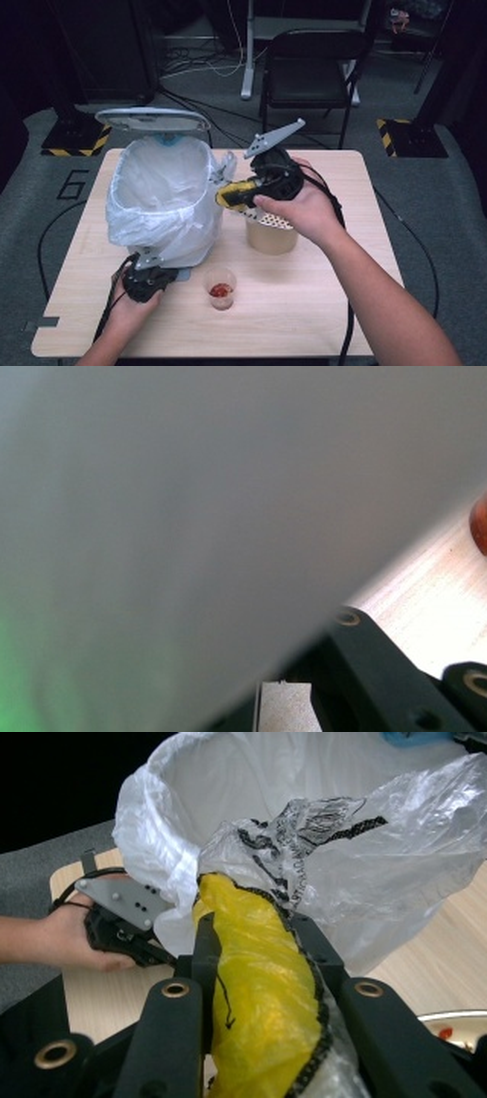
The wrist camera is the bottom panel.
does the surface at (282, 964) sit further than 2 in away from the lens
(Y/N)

Y

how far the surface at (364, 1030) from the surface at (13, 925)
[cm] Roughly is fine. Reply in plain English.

The distance of the surface at (364, 1030) from the surface at (13, 925) is about 38 cm.

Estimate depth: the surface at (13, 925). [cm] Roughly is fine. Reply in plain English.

Relative to the camera, the surface at (13, 925) sits at a depth of 34 cm.

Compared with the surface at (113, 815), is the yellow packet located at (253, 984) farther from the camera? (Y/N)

N

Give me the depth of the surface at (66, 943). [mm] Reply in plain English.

The distance between the lens and the surface at (66, 943) is 325 mm.

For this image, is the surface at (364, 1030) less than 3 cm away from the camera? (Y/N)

N

